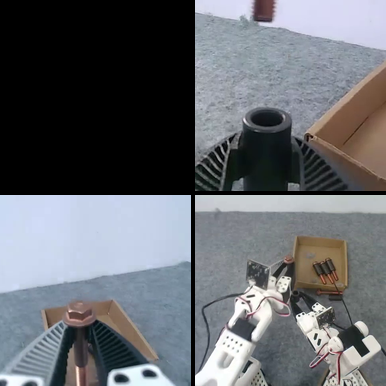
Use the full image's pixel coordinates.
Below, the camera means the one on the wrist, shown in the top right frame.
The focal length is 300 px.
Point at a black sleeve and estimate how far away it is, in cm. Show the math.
Location: (266, 167)
Endpoints: (241, 157), (292, 157)
Apparent span = 292 − 241 = 51 px
Actual span ≈ 1.9 cm
Distance from the camera = focal length × actual span ÷ apparent span = 300 × 1.9 ÷ 51 = 11.2 cm
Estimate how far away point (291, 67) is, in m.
0.376
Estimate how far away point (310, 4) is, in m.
0.472
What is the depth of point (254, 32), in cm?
49.7
